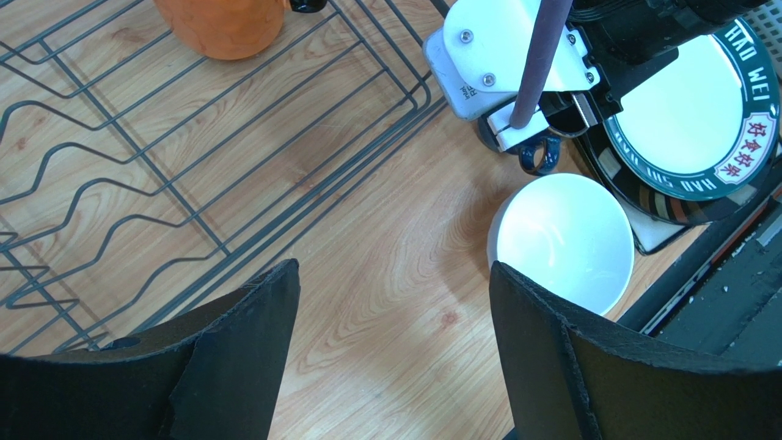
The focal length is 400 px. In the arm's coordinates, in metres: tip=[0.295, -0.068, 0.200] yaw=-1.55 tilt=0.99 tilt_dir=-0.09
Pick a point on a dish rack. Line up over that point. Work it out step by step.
Dish rack: pixel (107, 142)
Spot straight below the gripper: (360, 268)
Gap right in the image ≈ -0.200 m
Gap up in the image ≈ 0.096 m
Image right, in the arm's axes = (cos(yaw), sin(yaw)) = (cos(-1.55), sin(-1.55)) = (0.021, -1.000)
Image up, in the arm's axes = (-sin(yaw), cos(yaw)) = (1.000, 0.021)
Move = gap right * image right + gap up * image up = -0.200 * (0.021, -1.000) + 0.096 * (1.000, 0.021) = (0.092, 0.202) m
Goal = tip + move = (0.295, -0.068) + (0.092, 0.202) = (0.387, 0.134) m
Length of the move = sqrt(0.092^2 + 0.202^2) = 0.222 m
Lined up to begin with (within 0.02 m)? 0.222 >= 0.02, so no
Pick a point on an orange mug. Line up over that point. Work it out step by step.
Orange mug: pixel (226, 28)
Spot straight below the gripper: (360, 268)
Gap right in the image ≈ -0.097 m
Gap up in the image ≈ 0.160 m
Image right, in the arm's axes = (cos(yaw), sin(yaw)) = (cos(-1.55), sin(-1.55)) = (0.021, -1.000)
Image up, in the arm's axes = (-sin(yaw), cos(yaw)) = (1.000, 0.021)
Move = gap right * image right + gap up * image up = -0.097 * (0.021, -1.000) + 0.160 * (1.000, 0.021) = (0.158, 0.100) m
Goal = tip + move = (0.295, -0.068) + (0.158, 0.100) = (0.453, 0.032) m
Length of the move = sqrt(0.158^2 + 0.100^2) = 0.187 m
Lined up to begin with (within 0.02 m)? 0.187 >= 0.02, so no
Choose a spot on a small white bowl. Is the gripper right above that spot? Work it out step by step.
Small white bowl: pixel (560, 233)
Spot straight below the gripper: (360, 268)
Gap right in the image ≈ 0.183 m
Gap up in the image ≈ 0.034 m
Image right, in the arm's axes = (cos(yaw), sin(yaw)) = (cos(-1.55), sin(-1.55)) = (0.021, -1.000)
Image up, in the arm's axes = (-sin(yaw), cos(yaw)) = (1.000, 0.021)
Move = gap right * image right + gap up * image up = 0.183 * (0.021, -1.000) + 0.034 * (1.000, 0.021) = (0.038, -0.182) m
Goal = tip + move = (0.295, -0.068) + (0.038, -0.182) = (0.333, -0.250) m
Length of the move = sqrt(0.038^2 + (-0.182)^2) = 0.186 m
Lined up (within 0.02 m)? 0.186 >= 0.02, so no
